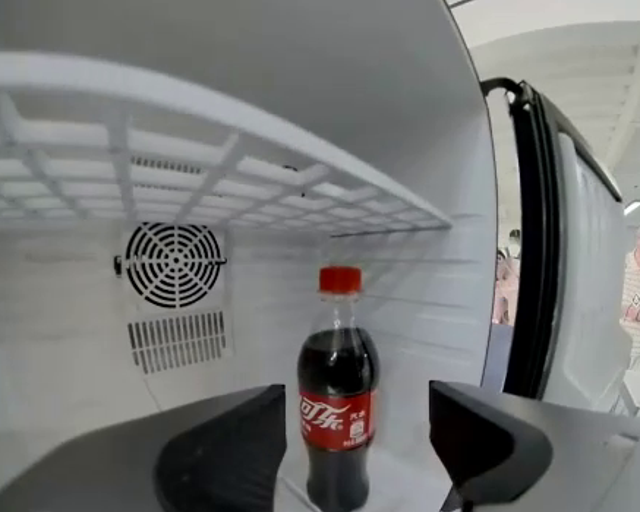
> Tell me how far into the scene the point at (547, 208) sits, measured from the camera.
Roughly 12.1 cm.
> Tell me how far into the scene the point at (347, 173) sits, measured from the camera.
Roughly 7.9 cm.
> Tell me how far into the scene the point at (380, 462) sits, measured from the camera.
Roughly 21.6 cm.
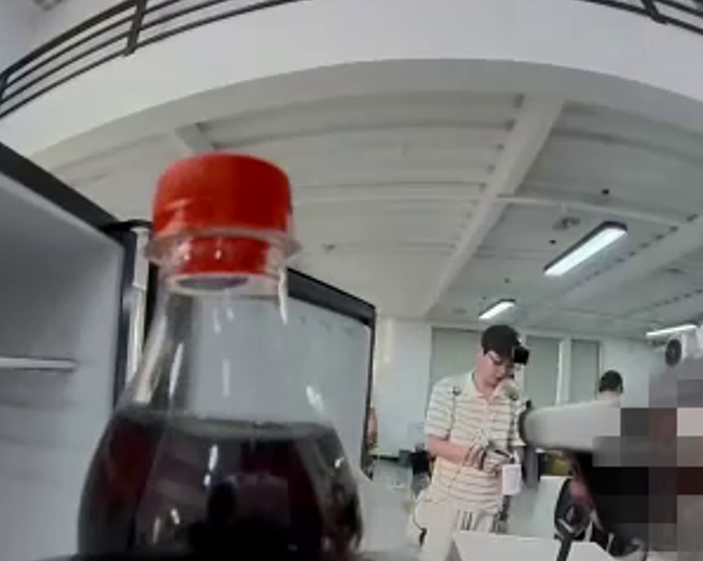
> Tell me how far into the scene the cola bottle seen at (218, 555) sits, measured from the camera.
Roughly 5.6 cm.
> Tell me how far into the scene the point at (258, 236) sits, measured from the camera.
Roughly 9.3 cm.
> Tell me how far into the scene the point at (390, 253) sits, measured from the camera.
Roughly 411.1 cm.
